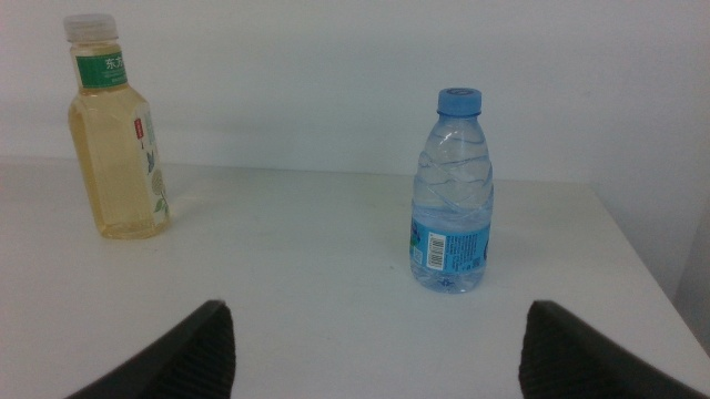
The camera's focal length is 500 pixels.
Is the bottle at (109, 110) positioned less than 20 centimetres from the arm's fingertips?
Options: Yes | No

No

